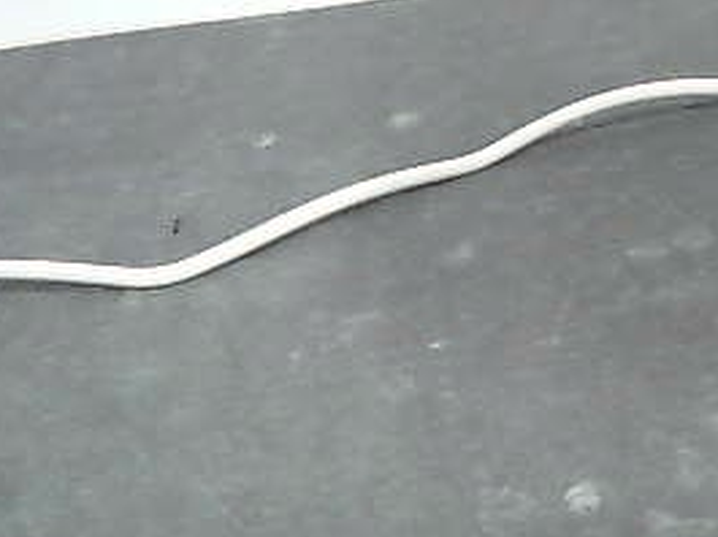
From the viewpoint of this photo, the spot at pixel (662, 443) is 32.8cm away.
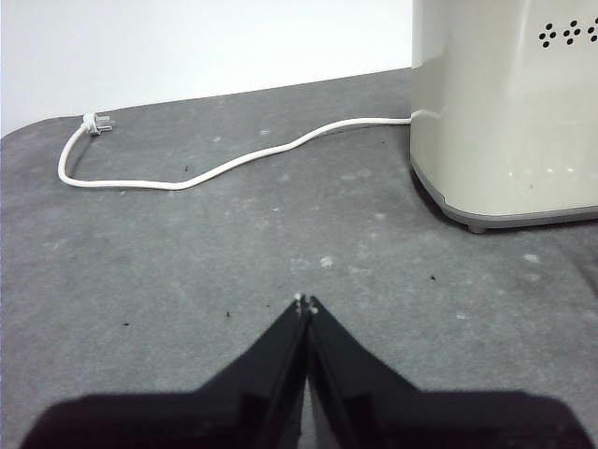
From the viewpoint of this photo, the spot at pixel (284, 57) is 71.0cm away.
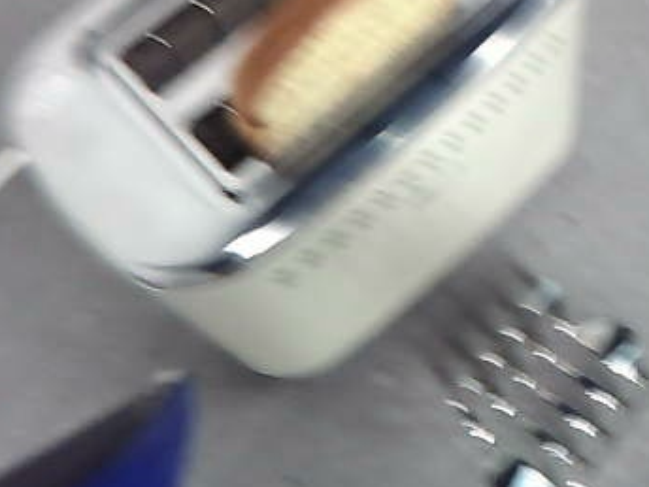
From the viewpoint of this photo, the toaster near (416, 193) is 38.3cm away.
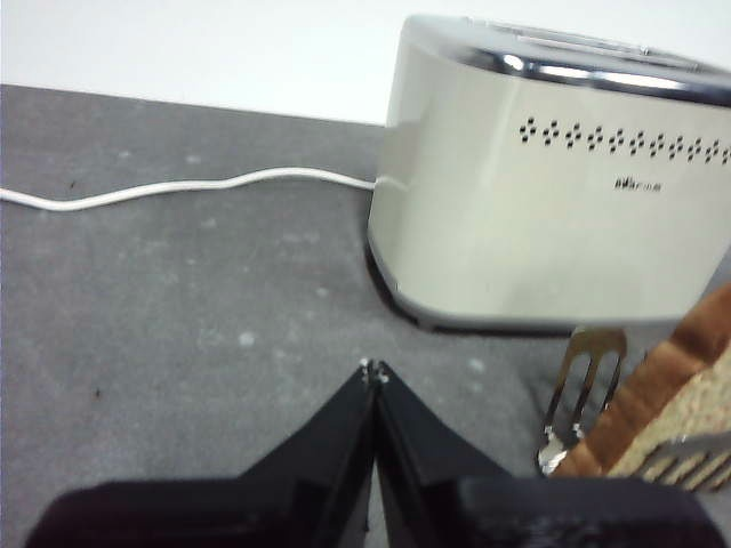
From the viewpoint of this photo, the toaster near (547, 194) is 29.0cm away.
